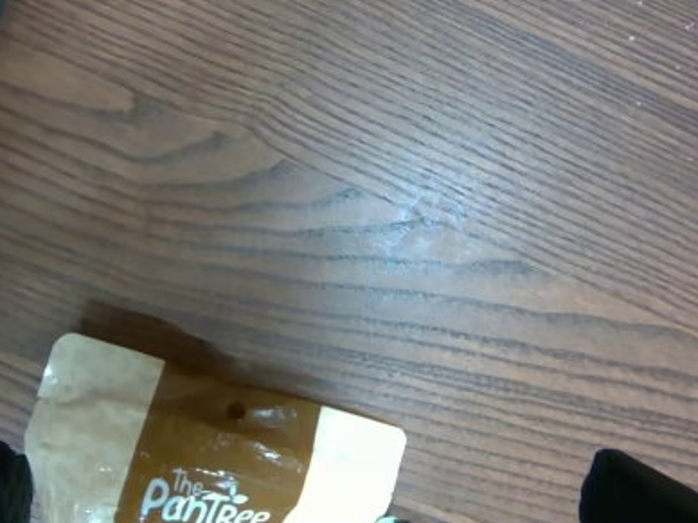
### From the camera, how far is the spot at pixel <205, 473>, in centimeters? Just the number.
22.2

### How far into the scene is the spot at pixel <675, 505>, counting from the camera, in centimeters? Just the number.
7.7

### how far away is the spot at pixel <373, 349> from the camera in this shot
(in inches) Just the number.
10.3

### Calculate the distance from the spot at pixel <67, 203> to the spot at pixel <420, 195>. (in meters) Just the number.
0.150

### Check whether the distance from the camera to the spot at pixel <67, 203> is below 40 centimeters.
yes

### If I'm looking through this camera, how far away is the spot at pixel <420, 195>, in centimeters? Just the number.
25.8

